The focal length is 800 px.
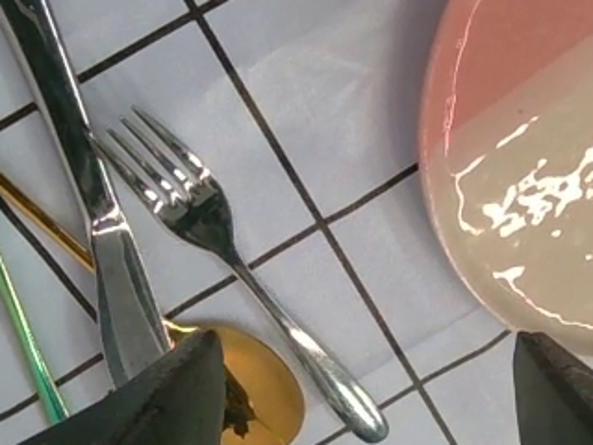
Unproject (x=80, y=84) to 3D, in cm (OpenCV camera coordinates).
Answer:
(-6.4, -4.1, 24.7)

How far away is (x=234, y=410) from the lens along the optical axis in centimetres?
27.6

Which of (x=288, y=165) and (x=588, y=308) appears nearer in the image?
(x=288, y=165)

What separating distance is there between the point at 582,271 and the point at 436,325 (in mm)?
63

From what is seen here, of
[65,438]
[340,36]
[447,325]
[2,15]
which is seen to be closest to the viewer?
[65,438]

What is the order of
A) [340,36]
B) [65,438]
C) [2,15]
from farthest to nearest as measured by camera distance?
[340,36] > [2,15] > [65,438]

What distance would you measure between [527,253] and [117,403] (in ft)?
0.73

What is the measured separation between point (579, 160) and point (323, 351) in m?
0.12

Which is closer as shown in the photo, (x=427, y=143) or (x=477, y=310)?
(x=427, y=143)

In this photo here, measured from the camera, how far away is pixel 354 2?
0.25 meters

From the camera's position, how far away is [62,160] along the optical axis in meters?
0.25

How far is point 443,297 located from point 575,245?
0.184 ft

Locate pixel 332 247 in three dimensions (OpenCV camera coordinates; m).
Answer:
(0.014, 0.009, 0.284)

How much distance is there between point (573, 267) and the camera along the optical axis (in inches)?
12.06

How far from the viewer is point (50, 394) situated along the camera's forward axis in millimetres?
285

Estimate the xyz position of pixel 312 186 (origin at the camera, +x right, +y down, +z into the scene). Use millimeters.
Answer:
(6, -12, 274)

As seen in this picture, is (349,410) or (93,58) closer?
(93,58)

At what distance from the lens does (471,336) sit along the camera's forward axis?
0.31 meters

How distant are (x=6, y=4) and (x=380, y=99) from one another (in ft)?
0.38

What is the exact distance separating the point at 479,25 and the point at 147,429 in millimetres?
200

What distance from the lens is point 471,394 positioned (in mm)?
321

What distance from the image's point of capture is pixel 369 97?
266 mm

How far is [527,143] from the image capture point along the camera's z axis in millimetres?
279
